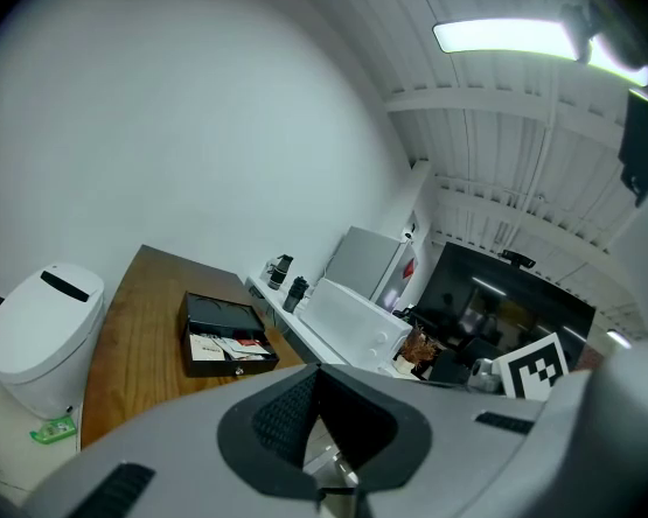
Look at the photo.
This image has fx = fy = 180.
Of the two, the box at pixel column 223, row 324 and the spot at column 343, row 134, which is closest to the camera?
=> the box at pixel column 223, row 324
Is the spot at column 307, row 245 further away from the camera than the spot at column 377, row 333?
=> yes
How far into the scene is the spot at column 375, row 343, counting from the camera?
=> 2.0 ft
Is the spot at column 441, row 195 out past 3 ft from the camera?
=> yes
